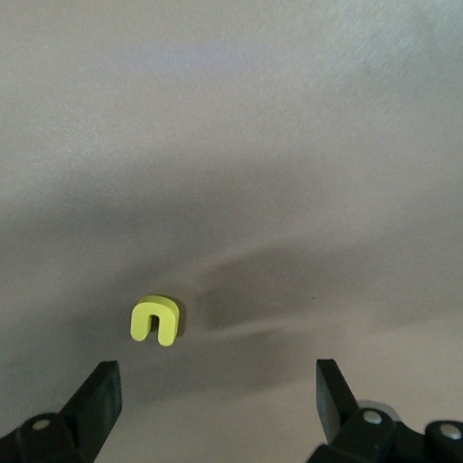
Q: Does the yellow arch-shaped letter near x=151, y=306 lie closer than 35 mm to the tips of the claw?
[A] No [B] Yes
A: [A] No
